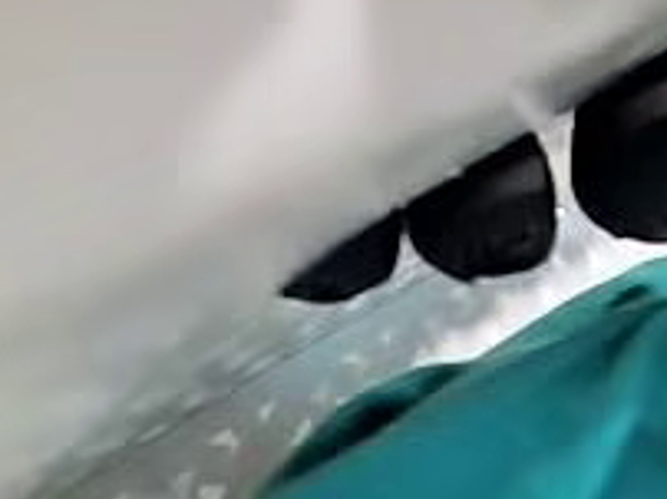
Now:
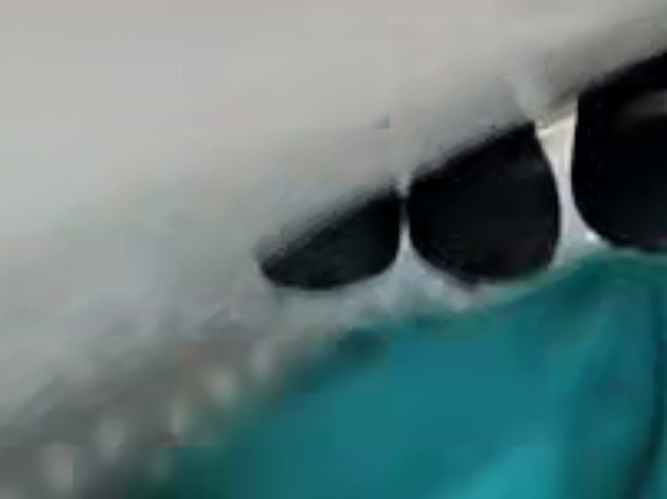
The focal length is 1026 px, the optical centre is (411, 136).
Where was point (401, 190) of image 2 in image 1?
on the gripper
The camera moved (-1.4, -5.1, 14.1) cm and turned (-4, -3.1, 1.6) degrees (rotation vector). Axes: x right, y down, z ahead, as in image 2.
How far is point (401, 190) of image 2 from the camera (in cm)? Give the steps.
Same point in image 1: it moves with the camera, so can't triangulate
Depth by eye ~ 10.8 cm
